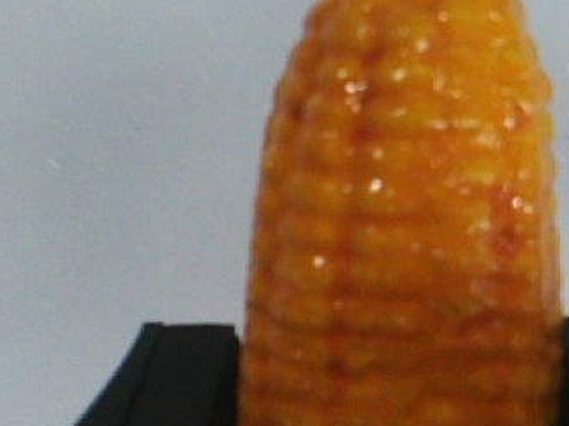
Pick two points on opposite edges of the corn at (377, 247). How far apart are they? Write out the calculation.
Real size ≈ 3.6 cm
Edges: (253, 241), (557, 257)
Apparent size = √((557 - 253)² + (257 - 241)²) = 304 px
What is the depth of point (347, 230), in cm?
9.2
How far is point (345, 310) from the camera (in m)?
0.091
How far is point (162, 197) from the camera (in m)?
0.227
